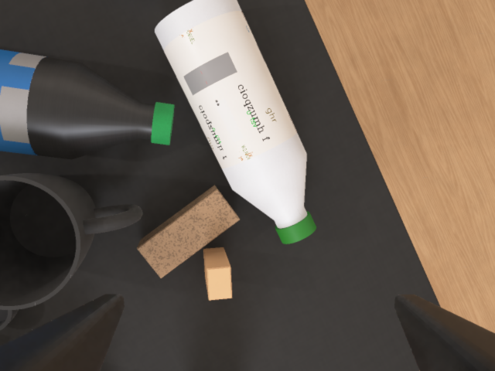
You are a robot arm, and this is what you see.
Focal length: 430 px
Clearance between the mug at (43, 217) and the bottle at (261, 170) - 2.6 inches
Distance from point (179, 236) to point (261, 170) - 3.3 inches
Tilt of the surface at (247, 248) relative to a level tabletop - 0 deg
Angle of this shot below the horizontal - 80 deg
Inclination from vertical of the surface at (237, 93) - 87 deg
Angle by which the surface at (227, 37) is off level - 17 deg
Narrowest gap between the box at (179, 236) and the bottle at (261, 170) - 0.4 inches
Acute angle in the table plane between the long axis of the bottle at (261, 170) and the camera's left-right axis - 64 deg
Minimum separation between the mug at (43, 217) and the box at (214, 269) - 2.3 inches
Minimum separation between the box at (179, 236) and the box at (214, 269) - 0.3 inches
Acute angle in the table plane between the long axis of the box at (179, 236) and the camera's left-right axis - 36 deg
